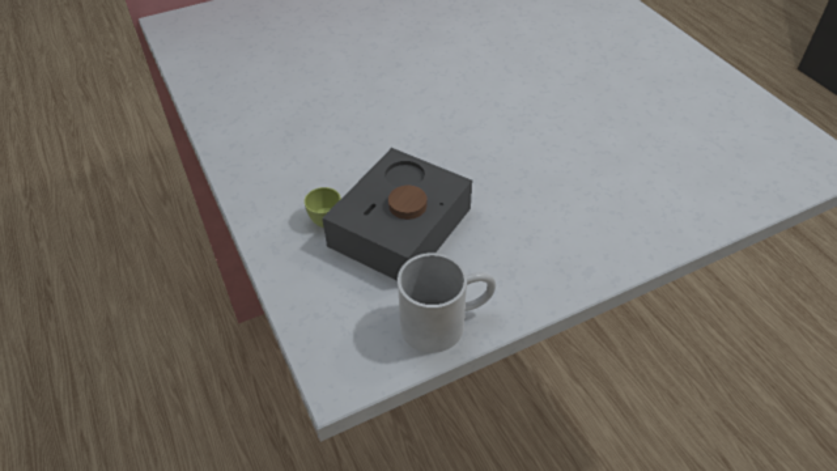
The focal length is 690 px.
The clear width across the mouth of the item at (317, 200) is 43 millimetres.
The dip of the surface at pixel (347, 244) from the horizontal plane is 90°.
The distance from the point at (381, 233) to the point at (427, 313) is 140 millimetres.
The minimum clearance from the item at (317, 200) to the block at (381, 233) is 6 millimetres.
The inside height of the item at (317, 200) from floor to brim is 30 millimetres.
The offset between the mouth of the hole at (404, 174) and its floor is 7 millimetres.
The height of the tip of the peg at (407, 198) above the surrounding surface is 12 millimetres.
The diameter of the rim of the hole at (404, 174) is 50 millimetres.
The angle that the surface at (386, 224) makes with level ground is 0°.
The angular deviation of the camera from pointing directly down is 42°.
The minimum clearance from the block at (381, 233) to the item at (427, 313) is 25 millimetres.
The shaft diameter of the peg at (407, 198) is 46 millimetres.
